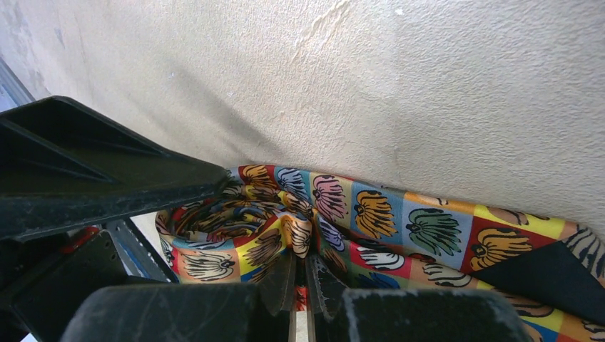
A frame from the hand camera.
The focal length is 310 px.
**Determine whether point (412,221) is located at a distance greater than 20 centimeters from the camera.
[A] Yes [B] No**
[B] No

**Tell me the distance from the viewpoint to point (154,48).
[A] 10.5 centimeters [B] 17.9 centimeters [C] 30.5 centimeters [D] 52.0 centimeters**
[B] 17.9 centimeters

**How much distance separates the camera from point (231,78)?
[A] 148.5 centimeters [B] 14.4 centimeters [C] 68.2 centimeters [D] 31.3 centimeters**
[B] 14.4 centimeters

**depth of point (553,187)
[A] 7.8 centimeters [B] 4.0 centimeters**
[A] 7.8 centimeters

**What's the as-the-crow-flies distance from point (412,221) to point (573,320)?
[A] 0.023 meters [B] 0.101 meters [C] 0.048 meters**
[C] 0.048 meters

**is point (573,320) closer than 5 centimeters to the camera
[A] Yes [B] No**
[B] No

